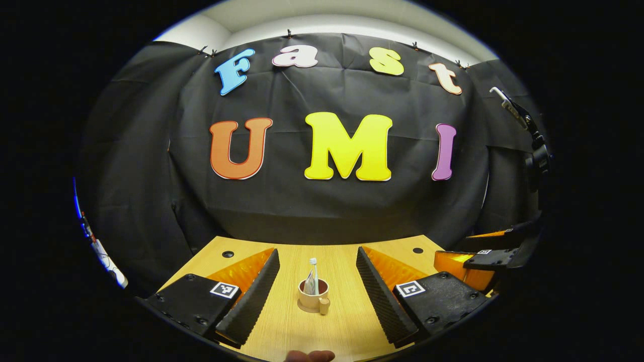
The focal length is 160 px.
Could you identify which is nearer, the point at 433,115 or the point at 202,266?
the point at 202,266

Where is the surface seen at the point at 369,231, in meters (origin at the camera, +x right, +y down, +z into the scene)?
(0.207, 0.221, 0.646)

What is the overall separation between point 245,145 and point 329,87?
1.427 feet

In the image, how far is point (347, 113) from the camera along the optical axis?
557mm

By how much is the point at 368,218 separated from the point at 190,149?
33.67 inches

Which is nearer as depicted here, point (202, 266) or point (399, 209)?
point (202, 266)

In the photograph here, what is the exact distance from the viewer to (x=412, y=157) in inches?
23.22

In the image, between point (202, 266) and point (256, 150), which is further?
point (256, 150)

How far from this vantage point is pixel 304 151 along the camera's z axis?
23.48 inches

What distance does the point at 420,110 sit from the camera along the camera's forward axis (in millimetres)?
556

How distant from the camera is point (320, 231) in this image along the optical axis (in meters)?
0.631

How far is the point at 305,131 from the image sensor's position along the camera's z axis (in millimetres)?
582

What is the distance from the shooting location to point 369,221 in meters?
0.637

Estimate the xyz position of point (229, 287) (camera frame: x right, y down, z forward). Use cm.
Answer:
(-5.2, 6.5, 6.3)

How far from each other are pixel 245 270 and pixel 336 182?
53.3cm

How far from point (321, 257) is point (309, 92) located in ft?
2.419

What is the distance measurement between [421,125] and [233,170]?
83.7 centimetres

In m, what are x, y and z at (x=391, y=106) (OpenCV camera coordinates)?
(0.295, -0.376, 0.549)

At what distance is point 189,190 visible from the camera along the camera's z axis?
22.07 inches

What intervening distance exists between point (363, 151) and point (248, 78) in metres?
0.651

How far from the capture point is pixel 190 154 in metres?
0.532
